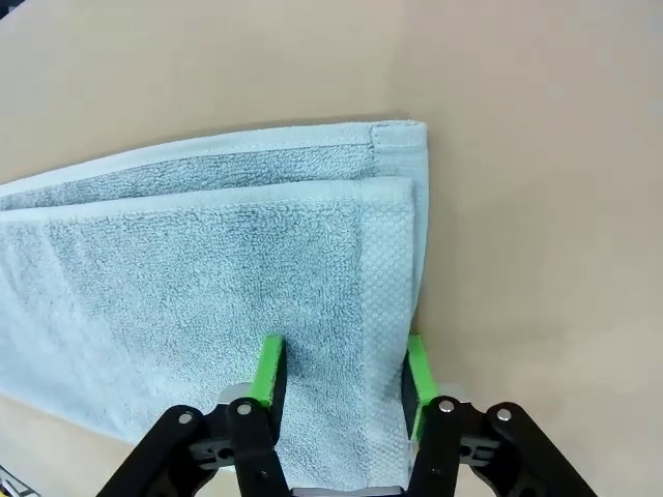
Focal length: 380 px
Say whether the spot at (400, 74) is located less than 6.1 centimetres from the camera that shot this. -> no
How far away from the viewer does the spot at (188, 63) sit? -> 12.2 centimetres
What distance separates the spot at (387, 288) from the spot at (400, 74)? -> 7.2 centimetres
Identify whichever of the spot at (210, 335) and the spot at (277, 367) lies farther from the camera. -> the spot at (210, 335)
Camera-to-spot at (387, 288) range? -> 12.6 centimetres
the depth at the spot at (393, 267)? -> 12.4 centimetres
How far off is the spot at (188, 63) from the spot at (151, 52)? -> 1.9 centimetres
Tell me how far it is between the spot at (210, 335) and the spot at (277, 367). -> 4.3 centimetres
